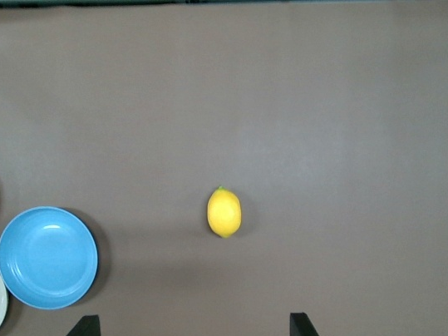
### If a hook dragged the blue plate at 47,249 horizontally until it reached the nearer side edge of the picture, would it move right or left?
Left.

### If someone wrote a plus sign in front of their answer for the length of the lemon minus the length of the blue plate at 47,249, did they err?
Yes.

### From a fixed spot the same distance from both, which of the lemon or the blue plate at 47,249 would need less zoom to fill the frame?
The blue plate.

